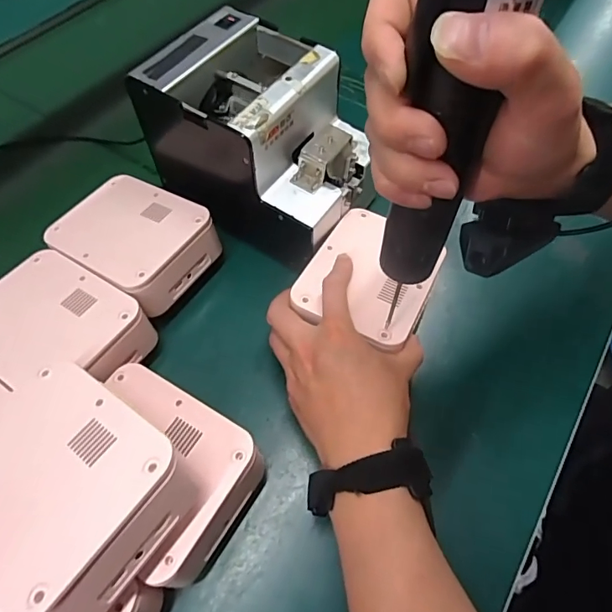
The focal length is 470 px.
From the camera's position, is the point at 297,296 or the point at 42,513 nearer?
the point at 42,513

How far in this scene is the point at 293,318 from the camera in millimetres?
357

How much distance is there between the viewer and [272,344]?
0.371 meters

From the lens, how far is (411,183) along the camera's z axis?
20.1 cm

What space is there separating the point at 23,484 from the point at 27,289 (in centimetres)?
17.9

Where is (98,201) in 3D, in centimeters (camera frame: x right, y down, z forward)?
(-19.0, -9.7, 43.3)

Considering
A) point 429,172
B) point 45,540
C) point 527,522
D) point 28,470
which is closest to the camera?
point 429,172

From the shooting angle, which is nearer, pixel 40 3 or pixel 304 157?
pixel 304 157

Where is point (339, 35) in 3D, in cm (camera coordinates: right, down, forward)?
(6.4, -50.4, 83.7)

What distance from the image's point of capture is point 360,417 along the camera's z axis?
296mm

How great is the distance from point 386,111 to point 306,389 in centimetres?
19.9

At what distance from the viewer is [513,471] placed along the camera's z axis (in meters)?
0.368

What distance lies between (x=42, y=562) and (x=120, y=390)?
130 mm

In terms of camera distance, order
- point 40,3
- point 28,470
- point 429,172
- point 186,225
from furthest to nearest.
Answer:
point 40,3, point 186,225, point 28,470, point 429,172

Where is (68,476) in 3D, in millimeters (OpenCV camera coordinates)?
(-124, 88, 256)

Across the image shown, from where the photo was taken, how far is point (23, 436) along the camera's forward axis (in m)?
0.284

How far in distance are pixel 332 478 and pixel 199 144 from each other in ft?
1.042

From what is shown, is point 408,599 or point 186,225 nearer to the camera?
point 408,599

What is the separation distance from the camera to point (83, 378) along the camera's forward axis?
0.298 m

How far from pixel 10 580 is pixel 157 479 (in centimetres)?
7.3

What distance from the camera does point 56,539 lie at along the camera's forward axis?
23.6 centimetres

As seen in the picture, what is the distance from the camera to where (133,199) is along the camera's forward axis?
42.6 cm

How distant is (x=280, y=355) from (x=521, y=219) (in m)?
0.195
